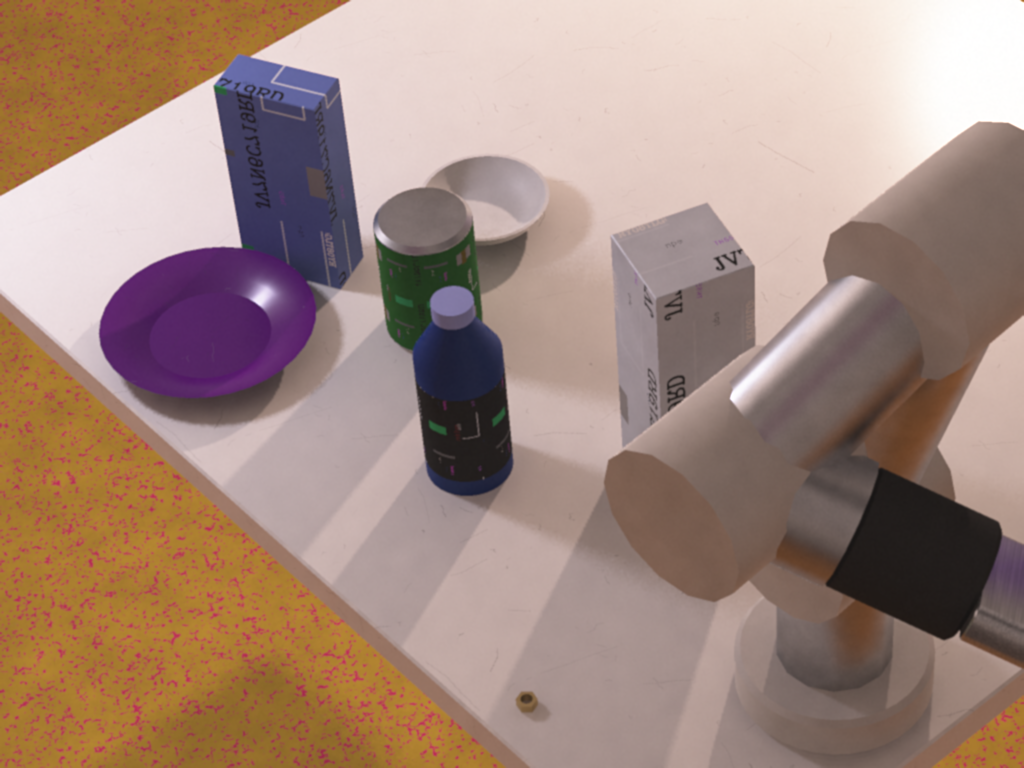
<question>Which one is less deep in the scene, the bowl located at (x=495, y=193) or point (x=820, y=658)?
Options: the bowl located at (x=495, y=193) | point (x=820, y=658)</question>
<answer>point (x=820, y=658)</answer>
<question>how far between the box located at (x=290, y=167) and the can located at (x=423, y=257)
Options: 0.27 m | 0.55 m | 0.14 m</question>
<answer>0.14 m</answer>
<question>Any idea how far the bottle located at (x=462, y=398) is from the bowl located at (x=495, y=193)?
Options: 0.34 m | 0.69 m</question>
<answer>0.34 m</answer>
